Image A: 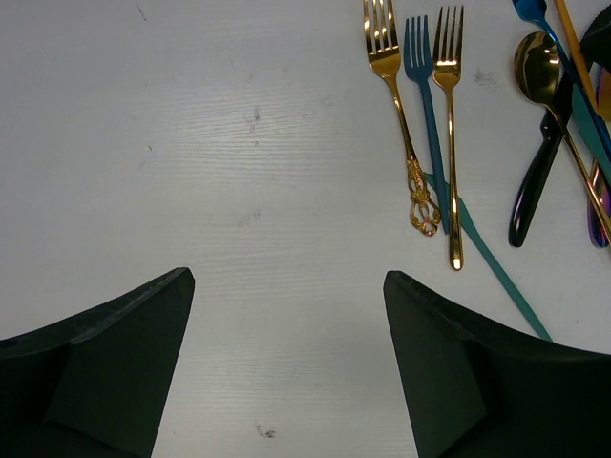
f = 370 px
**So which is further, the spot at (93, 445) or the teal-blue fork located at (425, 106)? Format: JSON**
{"answer": "teal-blue fork located at (425, 106)"}

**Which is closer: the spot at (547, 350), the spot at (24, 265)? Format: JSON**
{"answer": "spot at (547, 350)"}

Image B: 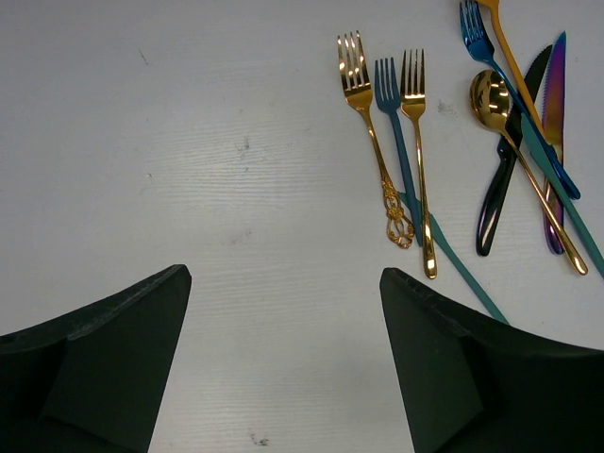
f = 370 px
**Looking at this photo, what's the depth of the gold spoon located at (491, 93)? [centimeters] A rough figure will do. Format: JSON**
{"answer_cm": 33}

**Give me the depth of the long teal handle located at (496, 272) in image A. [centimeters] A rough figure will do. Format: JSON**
{"answer_cm": 31}

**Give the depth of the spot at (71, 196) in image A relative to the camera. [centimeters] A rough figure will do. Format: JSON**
{"answer_cm": 32}

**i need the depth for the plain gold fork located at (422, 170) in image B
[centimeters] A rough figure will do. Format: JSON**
{"answer_cm": 35}

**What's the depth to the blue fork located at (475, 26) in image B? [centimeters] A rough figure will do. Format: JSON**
{"answer_cm": 35}

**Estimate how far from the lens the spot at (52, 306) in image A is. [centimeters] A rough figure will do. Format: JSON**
{"answer_cm": 33}

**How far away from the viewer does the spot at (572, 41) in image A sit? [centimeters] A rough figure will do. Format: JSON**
{"answer_cm": 30}

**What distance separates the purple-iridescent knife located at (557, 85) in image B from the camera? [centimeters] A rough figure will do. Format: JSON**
{"answer_cm": 35}

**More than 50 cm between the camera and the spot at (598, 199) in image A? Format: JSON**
{"answer": false}

